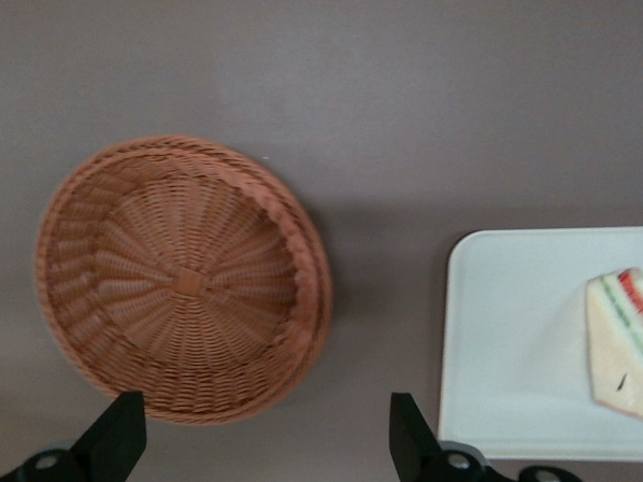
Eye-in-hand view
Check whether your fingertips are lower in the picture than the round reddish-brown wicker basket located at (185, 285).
yes
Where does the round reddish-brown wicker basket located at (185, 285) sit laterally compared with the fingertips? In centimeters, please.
11.0 left
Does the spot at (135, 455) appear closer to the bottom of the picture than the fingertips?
yes
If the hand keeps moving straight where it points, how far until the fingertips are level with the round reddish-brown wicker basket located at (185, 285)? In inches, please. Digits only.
11.0
